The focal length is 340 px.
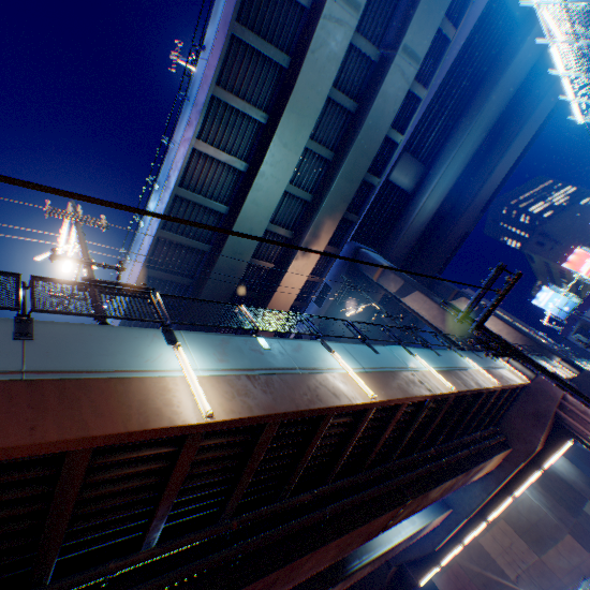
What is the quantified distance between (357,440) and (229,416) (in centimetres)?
604

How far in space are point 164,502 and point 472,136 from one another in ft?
107

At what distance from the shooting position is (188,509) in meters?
7.48

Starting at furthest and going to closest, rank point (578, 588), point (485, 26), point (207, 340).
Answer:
point (485, 26) → point (578, 588) → point (207, 340)

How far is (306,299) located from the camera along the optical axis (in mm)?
29819

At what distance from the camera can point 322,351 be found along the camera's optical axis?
10.2 metres

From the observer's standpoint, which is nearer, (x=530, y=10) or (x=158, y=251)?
(x=158, y=251)

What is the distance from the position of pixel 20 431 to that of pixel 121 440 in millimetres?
1235

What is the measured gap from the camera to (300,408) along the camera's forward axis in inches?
291

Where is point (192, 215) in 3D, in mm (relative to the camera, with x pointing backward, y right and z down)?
(-19931, -5993, -4657)

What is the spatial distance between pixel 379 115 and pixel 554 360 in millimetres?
25773

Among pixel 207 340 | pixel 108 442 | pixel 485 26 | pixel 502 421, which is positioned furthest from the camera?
pixel 485 26

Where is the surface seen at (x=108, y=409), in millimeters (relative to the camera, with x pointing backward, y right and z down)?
(-5095, -2802, 1718)

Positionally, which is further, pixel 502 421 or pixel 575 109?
pixel 502 421

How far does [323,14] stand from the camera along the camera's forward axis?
639 inches

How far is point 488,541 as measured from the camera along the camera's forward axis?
28.2 m

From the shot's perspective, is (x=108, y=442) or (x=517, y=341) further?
(x=517, y=341)

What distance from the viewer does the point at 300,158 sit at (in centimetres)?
2149

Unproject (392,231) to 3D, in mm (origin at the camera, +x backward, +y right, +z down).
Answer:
(-31877, 8919, -5880)

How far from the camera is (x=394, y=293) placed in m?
26.6

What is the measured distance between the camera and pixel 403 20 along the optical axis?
62.9 feet

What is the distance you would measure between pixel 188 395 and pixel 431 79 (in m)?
26.4

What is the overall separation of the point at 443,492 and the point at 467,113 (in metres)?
27.9
